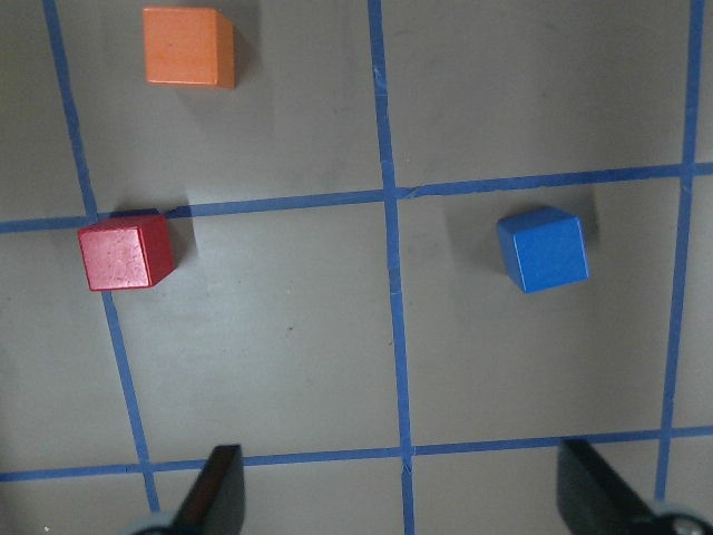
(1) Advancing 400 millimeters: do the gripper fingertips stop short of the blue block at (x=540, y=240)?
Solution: no
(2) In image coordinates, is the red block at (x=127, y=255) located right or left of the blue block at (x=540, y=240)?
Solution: left
